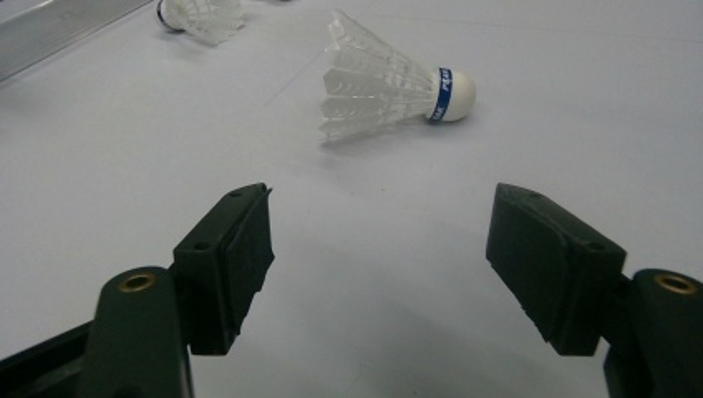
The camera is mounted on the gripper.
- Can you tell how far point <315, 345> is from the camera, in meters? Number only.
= 0.125
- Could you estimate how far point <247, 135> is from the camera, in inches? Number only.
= 8.3
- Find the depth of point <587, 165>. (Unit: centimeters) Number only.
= 16.3
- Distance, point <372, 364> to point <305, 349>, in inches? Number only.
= 0.9
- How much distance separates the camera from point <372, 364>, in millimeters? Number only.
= 119
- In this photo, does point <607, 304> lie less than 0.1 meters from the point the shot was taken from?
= yes
